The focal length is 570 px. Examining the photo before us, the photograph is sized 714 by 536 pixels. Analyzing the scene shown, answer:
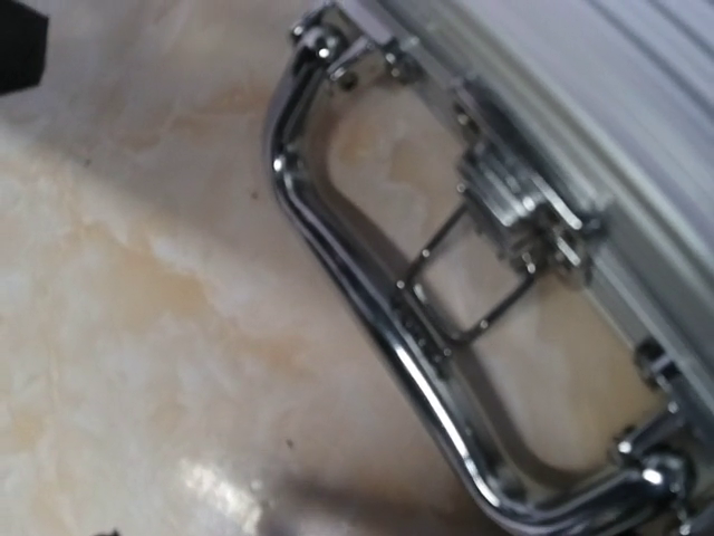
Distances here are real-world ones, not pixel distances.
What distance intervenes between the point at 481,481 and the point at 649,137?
0.065 m

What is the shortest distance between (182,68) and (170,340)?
7.6 centimetres

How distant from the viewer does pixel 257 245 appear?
13.2 cm

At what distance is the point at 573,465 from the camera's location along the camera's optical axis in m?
0.100

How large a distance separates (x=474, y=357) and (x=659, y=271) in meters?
0.042

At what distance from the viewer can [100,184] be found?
0.154 m

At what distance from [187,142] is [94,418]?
0.076 meters

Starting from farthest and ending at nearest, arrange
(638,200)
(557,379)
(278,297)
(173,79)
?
(173,79), (278,297), (557,379), (638,200)

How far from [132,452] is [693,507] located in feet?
0.397

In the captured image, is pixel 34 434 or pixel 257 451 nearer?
pixel 257 451

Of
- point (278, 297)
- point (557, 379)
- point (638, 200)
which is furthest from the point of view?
point (278, 297)

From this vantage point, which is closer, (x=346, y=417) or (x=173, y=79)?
(x=346, y=417)

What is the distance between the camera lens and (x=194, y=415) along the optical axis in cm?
12.8

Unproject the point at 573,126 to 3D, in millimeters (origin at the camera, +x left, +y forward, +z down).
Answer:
(-35, 86, -23)

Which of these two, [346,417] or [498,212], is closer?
[498,212]

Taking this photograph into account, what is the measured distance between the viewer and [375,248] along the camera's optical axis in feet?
0.401

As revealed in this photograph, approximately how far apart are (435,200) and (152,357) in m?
0.078

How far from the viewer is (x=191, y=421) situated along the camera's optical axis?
12.8 centimetres

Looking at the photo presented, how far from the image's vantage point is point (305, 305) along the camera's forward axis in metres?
0.125

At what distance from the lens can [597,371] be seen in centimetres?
10.2

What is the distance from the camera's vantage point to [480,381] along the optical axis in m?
0.109

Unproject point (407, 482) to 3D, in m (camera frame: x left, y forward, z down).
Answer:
(-0.011, 0.110, 0.043)

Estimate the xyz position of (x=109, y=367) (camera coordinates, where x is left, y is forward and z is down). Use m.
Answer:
(0.062, 0.139, 0.026)
